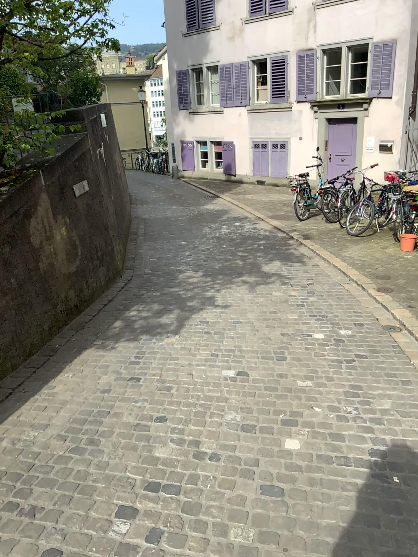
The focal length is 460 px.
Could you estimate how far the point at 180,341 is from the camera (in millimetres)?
4020

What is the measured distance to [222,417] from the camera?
2.82m

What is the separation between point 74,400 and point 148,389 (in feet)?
1.60

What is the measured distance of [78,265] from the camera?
15.9 ft

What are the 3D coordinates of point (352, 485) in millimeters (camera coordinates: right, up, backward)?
(696, -1024, -2232)

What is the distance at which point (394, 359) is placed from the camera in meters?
3.67

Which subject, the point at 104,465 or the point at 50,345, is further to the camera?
the point at 50,345

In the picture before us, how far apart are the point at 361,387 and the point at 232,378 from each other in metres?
0.89

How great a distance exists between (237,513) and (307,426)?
2.74ft

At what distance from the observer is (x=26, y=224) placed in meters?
3.80

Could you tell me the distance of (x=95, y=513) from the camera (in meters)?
2.02

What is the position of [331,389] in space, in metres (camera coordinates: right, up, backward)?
(0.84, -0.80, -3.17)

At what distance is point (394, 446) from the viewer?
2539 mm

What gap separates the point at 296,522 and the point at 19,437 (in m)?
1.55

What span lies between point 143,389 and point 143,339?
933mm

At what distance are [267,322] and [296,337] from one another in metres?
0.44

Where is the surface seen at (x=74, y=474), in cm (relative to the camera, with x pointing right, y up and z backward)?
(-66, -99, -228)

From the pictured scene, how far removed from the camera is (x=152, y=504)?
208 cm

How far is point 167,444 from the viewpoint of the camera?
100 inches
